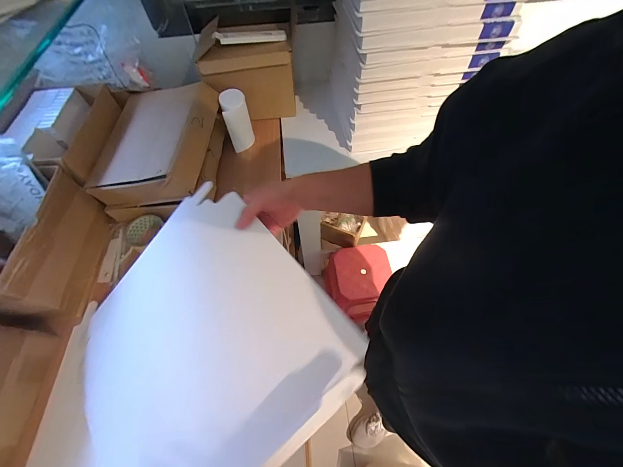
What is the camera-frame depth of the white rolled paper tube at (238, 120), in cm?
75.3
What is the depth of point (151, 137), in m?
0.602
